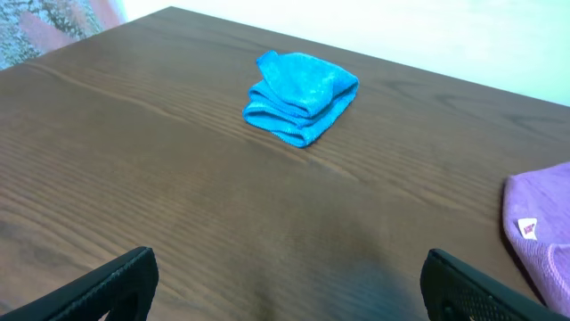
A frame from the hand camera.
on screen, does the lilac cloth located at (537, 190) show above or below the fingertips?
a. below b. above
b

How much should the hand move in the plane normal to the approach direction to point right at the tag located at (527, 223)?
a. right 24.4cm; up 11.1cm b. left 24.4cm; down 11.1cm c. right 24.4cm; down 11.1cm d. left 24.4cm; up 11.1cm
c

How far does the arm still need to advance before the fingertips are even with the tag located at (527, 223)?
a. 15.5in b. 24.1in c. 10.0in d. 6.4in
d

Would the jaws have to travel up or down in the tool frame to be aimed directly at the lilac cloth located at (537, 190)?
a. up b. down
b

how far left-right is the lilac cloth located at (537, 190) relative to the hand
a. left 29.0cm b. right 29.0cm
b

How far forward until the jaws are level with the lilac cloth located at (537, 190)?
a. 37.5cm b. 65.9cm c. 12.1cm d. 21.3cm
d

